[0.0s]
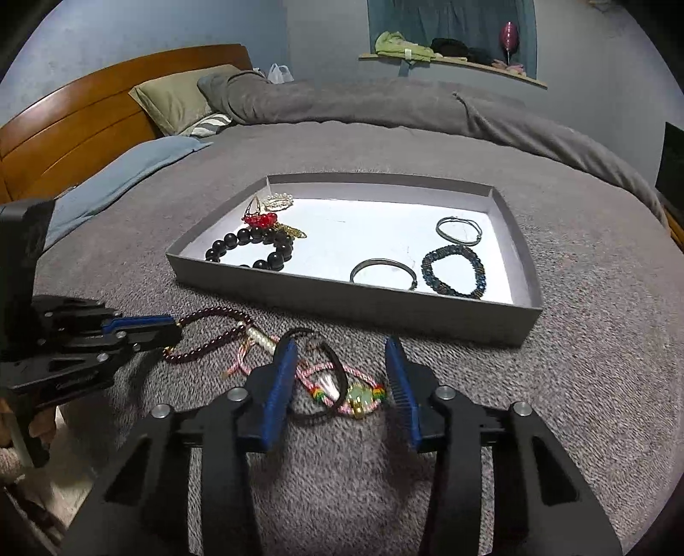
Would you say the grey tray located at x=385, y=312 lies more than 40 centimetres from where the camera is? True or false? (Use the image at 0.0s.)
false
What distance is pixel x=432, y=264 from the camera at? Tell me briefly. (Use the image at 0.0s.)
Approximately 20.7 centimetres.
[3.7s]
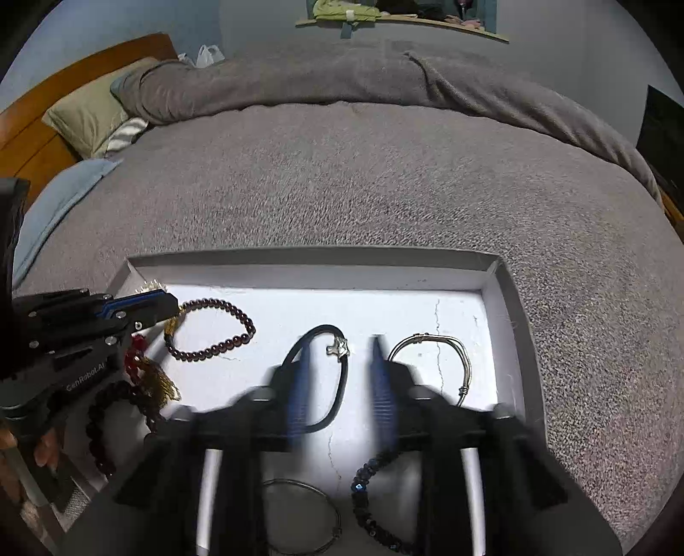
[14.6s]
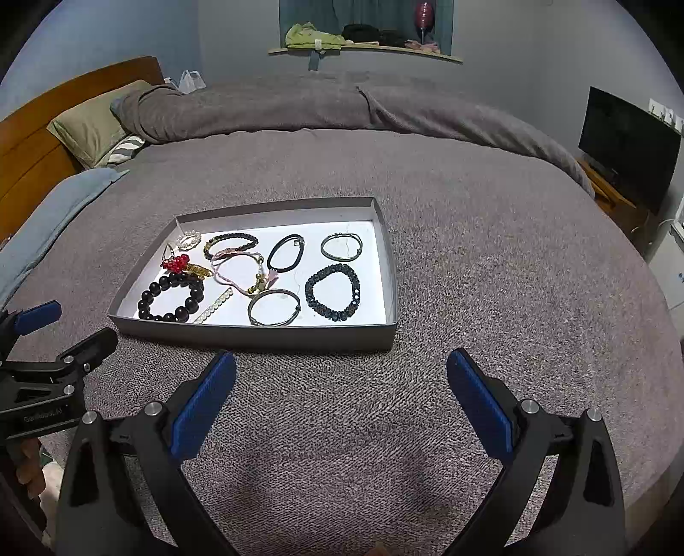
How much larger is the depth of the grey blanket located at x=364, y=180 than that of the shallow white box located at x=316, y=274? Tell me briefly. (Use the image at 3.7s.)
My estimate is 9.9 centimetres.
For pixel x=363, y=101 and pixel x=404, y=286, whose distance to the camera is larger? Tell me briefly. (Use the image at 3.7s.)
pixel x=363, y=101
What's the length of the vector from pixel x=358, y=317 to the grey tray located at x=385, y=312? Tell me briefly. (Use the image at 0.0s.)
It comes to 1.8 centimetres.
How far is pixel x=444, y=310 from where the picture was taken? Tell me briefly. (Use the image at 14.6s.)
22.8 centimetres or so.
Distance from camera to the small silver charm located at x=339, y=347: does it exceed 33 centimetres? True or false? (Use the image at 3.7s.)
false
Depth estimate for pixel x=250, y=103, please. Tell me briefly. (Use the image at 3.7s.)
It's 54.0 centimetres away.
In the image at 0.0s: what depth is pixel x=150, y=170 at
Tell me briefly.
58.0 centimetres.
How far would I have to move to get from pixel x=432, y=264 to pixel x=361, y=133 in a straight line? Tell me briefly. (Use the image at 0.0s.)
Approximately 54.5 centimetres.
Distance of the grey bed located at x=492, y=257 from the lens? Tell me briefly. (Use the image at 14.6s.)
27.9 centimetres from the camera.
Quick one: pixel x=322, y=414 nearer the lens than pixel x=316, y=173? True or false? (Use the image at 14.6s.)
true
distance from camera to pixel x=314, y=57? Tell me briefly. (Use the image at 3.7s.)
Roughly 51.7 centimetres from the viewpoint.
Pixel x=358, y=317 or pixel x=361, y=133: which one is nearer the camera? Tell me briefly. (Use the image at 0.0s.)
It's pixel x=358, y=317.
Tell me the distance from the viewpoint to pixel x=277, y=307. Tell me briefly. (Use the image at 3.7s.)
I'd say 17.0 centimetres.
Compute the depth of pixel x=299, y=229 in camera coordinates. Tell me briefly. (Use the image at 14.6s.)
About 33.3 centimetres from the camera.
